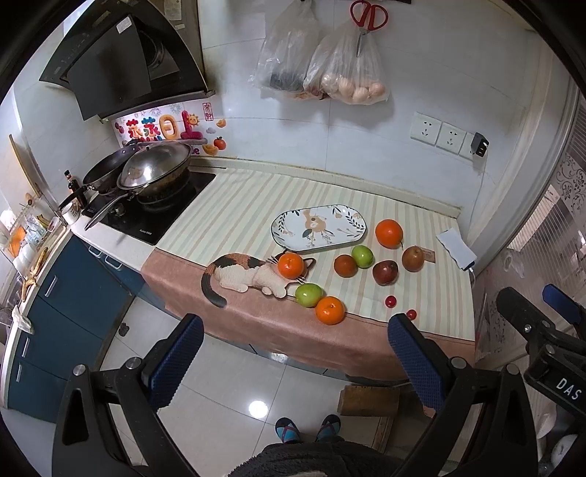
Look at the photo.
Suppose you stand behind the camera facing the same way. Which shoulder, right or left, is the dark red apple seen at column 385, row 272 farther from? left
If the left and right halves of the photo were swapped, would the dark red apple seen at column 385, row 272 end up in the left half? yes
